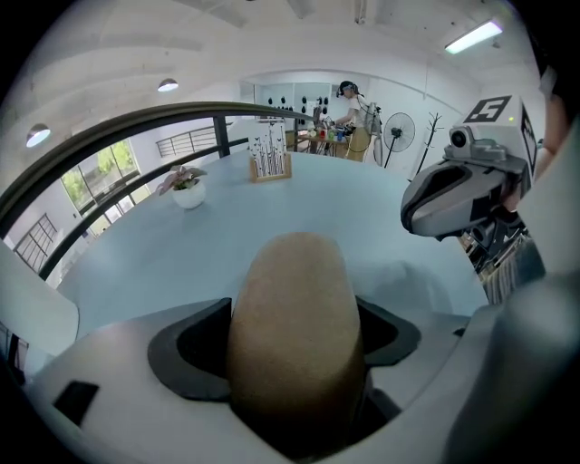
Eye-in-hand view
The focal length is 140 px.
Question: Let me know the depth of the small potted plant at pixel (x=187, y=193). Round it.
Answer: Maybe 20 centimeters.

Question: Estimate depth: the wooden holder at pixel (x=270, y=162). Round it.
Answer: Its depth is about 31 centimeters.

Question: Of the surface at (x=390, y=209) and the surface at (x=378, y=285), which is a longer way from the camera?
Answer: I think the surface at (x=390, y=209).

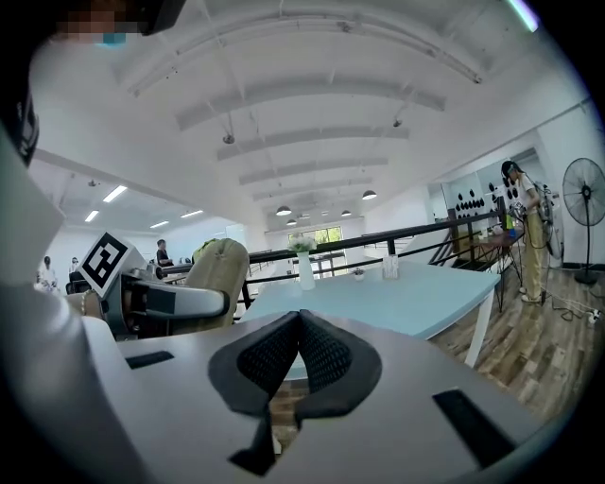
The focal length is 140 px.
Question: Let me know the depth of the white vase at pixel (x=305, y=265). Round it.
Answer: Maybe 86 centimeters.

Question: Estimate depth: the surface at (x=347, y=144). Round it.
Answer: Its depth is about 353 centimeters.

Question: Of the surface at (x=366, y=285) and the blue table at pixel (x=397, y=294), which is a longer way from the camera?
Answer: I think the surface at (x=366, y=285).

